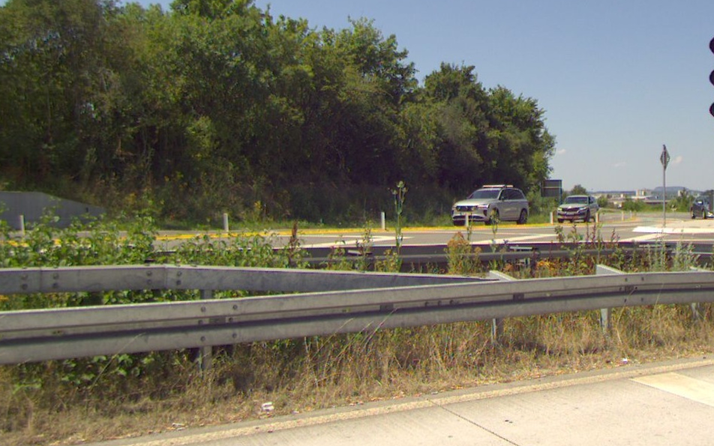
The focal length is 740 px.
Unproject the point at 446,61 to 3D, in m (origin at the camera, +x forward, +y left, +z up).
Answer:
(54.09, -6.73, 11.51)

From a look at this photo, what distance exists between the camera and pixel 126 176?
25.8 meters

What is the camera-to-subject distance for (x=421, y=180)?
1703 inches

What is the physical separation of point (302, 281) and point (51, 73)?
23.5m

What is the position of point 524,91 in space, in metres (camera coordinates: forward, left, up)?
(63.80, -14.88, 11.24)

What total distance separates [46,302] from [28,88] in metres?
22.9

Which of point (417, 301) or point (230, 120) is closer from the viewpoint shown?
point (417, 301)

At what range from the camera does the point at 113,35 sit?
26.0 m

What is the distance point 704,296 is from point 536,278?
9.34 ft

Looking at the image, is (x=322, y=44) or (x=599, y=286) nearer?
(x=599, y=286)

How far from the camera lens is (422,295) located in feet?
20.0

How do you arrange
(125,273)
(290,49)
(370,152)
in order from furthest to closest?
(370,152) > (290,49) > (125,273)

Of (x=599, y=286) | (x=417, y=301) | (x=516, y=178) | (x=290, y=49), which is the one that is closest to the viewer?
(x=417, y=301)

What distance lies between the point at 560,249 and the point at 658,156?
60.3 ft

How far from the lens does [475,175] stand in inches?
2123

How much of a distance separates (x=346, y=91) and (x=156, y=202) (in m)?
10.9

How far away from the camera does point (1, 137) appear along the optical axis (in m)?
24.7

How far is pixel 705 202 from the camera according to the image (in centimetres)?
3525

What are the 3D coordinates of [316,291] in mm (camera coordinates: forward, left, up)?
(5488, 279, -482)

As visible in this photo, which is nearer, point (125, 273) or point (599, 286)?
point (125, 273)

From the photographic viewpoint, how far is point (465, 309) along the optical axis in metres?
6.16

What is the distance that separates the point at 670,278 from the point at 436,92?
47.7 metres

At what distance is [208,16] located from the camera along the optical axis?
102ft
